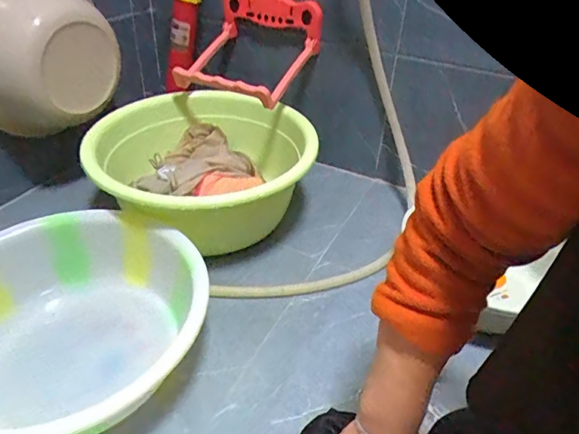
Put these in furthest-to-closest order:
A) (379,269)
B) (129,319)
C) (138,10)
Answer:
1. (138,10)
2. (379,269)
3. (129,319)

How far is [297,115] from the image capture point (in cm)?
89.8

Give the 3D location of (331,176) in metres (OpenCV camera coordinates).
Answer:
(0.092, -0.090, 0.999)

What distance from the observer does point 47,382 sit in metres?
0.61

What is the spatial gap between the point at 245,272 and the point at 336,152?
0.38 meters

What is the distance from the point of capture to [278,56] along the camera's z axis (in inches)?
41.69

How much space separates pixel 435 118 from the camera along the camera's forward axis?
0.90 metres

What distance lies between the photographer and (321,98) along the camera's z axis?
3.203 ft

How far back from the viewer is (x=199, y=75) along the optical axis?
0.87 meters

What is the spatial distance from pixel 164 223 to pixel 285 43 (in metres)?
0.57

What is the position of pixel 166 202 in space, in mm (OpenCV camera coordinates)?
(-171, -20, 638)

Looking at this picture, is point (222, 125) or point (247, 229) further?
point (222, 125)

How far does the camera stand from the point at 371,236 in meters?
0.87

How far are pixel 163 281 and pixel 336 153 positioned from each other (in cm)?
48.2

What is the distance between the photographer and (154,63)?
3.928 feet

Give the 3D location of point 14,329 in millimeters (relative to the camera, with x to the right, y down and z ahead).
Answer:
(-384, 157, 645)

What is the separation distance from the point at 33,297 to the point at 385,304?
543 millimetres

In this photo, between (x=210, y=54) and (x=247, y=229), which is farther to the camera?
(x=210, y=54)

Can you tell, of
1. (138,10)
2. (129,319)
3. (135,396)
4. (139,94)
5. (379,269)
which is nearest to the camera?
(135,396)

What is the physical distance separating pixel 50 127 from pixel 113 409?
2.364 feet

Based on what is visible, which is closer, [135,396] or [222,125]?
[135,396]

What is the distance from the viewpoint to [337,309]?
2.341 feet

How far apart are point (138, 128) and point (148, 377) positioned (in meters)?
0.56
